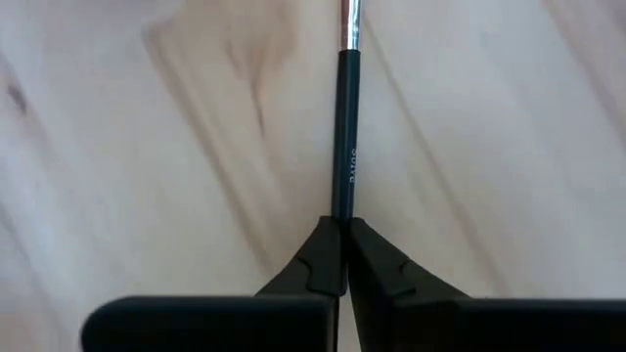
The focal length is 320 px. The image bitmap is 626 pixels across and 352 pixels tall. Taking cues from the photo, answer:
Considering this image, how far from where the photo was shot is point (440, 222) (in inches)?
3.90

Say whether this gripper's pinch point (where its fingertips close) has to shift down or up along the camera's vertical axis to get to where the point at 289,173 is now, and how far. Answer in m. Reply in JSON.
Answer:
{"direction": "up", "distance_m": 0.020}

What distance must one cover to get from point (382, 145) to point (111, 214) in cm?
9.0

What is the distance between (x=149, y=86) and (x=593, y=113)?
0.454 ft

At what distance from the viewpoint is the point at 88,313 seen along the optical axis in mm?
105

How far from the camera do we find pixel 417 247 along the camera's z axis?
0.099 meters

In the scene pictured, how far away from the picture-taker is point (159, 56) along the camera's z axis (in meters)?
0.101

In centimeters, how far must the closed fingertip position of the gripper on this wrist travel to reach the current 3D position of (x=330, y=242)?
2.6

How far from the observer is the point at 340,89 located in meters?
0.098

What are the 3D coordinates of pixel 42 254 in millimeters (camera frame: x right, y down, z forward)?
(-89, 25, 104)

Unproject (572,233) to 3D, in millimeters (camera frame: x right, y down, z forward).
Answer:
(80, 17, 98)

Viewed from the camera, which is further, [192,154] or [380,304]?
[192,154]

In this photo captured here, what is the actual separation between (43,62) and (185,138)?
0.053m

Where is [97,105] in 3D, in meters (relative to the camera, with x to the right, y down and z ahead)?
(-0.070, -0.024, 0.102)

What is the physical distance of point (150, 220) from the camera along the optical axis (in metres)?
0.102

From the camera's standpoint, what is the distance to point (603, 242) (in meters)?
0.098

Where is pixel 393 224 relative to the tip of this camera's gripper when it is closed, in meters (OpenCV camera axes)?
(0.015, -0.004, -0.010)

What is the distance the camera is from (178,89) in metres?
0.101

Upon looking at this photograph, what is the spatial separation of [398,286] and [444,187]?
47 mm

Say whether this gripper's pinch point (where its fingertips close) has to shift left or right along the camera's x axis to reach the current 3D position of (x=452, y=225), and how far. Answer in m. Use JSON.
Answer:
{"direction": "right", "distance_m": 0.033}

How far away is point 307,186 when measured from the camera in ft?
0.329

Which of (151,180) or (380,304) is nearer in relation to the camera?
(380,304)

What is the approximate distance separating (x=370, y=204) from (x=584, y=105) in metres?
0.072
